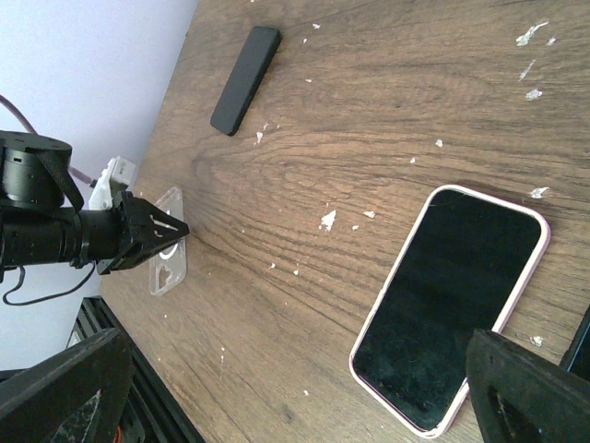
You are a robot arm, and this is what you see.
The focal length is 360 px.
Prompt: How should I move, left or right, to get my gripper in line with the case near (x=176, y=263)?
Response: left

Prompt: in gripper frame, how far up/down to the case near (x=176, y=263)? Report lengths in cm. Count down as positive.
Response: 19.0

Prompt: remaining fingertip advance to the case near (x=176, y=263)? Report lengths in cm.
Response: 35.0

